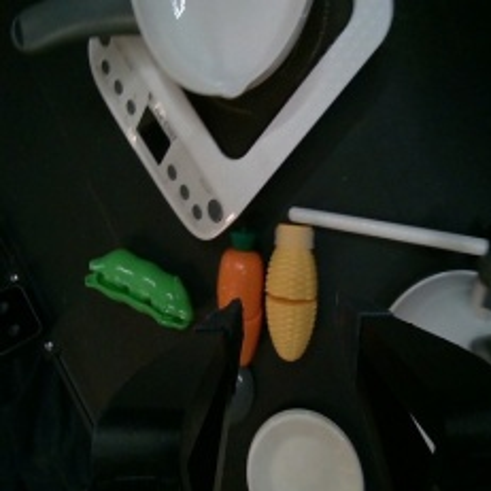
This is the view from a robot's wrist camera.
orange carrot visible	yes
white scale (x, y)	(224, 139)
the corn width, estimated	0.039 meters
